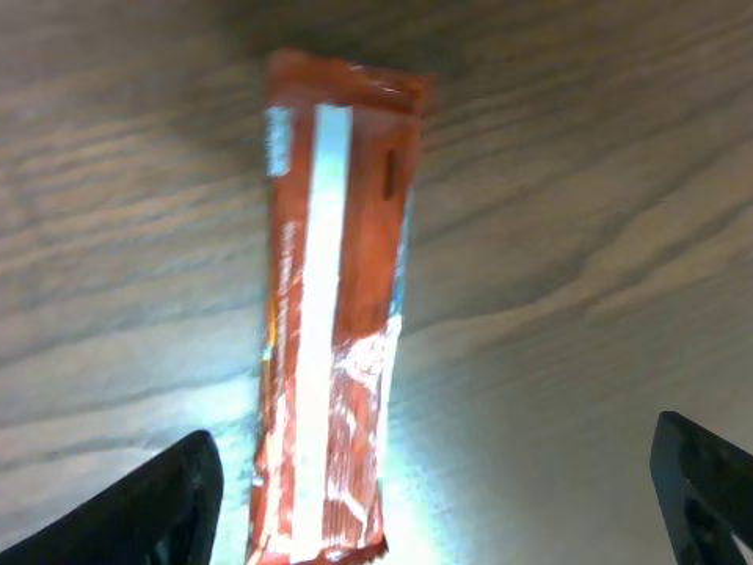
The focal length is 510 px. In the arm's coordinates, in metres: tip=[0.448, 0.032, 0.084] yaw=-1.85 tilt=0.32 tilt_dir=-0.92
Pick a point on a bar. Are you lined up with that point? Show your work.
Bar: at (328, 314)
Spot straight below the gripper: (383, 357)
Gap right in the picture ≈ -0.017 m
Gap up in the picture ≈ 0.015 m
Picture right, in the arm's axes = (cos(yaw), sin(yaw)) = (cos(-1.85), sin(-1.85)) = (-0.276, -0.961)
Picture up, in the arm's axes = (-sin(yaw), cos(yaw)) = (0.961, -0.276)
Move = gap right × picture right + gap up × picture up = -0.017 × (-0.276, -0.961) + 0.015 × (0.961, -0.276) = (0.019, 0.012) m
New position = tip + move = (0.448, 0.032) + (0.019, 0.012) = (0.467, 0.044) m
Length of the move = √(0.019² + 0.012²) = 0.022 m
Lined up (within 0.02 m)? 0.022 ≥ 0.02, so no
